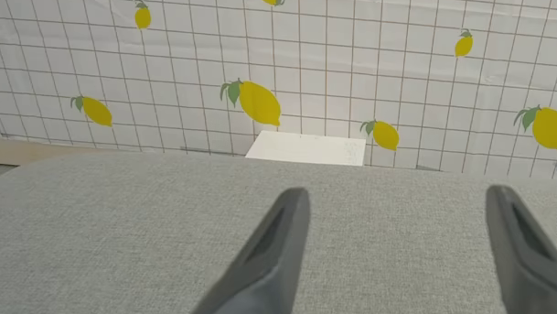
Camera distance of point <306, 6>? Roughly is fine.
Somewhere near 82 centimeters.
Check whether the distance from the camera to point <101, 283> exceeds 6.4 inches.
Yes.
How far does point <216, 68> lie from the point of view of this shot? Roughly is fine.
Roughly 92 centimeters.
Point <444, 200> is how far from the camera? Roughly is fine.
Approximately 34 centimeters.
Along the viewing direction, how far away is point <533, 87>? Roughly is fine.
Point <533, 87> sits about 78 centimeters away.
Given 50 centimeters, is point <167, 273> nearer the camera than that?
Yes.
